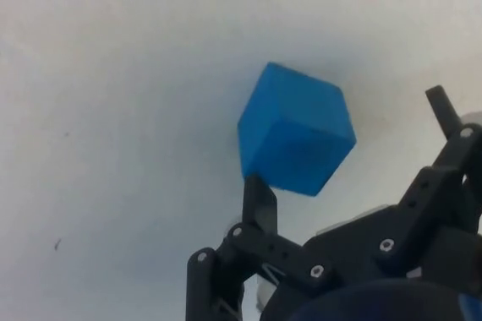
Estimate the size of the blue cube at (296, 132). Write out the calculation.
Physical size ≈ 6.7 cm
Endpoints: (276, 188), (316, 78)
Apparent size = sqrt((316 - 276)^2 + (188 - 78)^2) = 117 px
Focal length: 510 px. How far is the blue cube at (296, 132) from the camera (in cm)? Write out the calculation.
Distance from the camera = focal length * physical size / apparent size = 510 * 6.7 / 117 = 29.2 cm
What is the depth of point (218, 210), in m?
0.389
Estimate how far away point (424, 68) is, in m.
0.309
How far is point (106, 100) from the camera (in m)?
0.304
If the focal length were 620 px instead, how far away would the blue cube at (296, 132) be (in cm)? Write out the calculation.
Distance from the camera = focal length * physical size / apparent size = 620 * 6.7 / 117 = 35.5 cm
